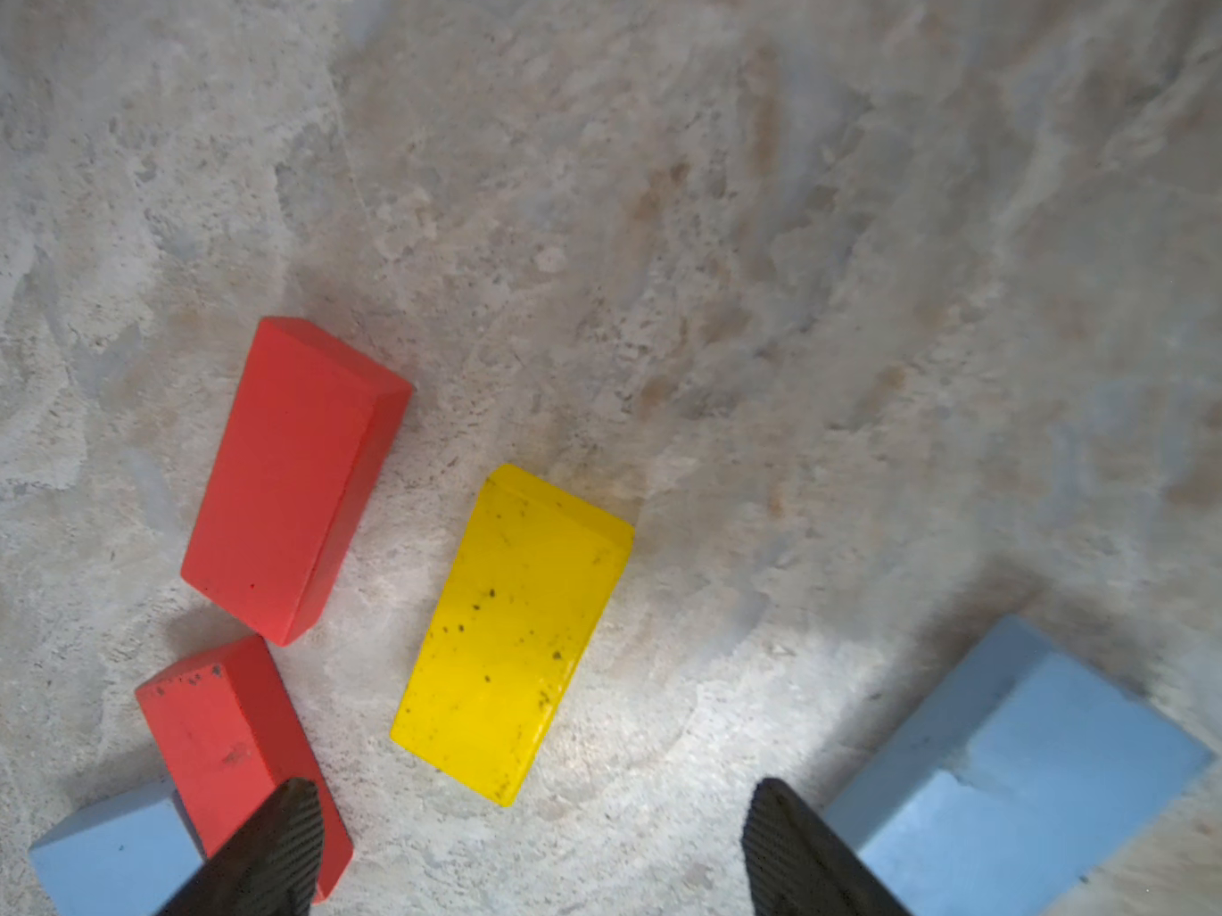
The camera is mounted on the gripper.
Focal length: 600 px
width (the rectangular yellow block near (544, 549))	1.2 inches
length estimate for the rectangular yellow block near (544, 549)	2.5 inches
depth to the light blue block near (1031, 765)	4.0 inches
